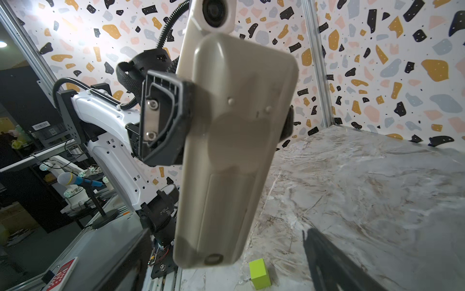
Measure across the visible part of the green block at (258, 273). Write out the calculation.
True size ≈ 3.2 cm
Edge pixels: (250, 276), (267, 271)
Size in the image = √((267 - 250)² + (276 - 271)²) = 18 px
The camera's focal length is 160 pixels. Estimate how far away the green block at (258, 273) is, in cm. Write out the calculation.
Depth = focal length · true size / size in the image = 160 · 3.2 / 18 = 28.4 cm
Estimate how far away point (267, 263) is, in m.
0.335
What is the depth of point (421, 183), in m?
0.361
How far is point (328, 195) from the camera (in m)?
0.426
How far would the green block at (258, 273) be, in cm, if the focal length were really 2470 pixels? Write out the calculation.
Depth = focal length · true size / size in the image = 2470 · 3.2 / 18 = 439.1 cm
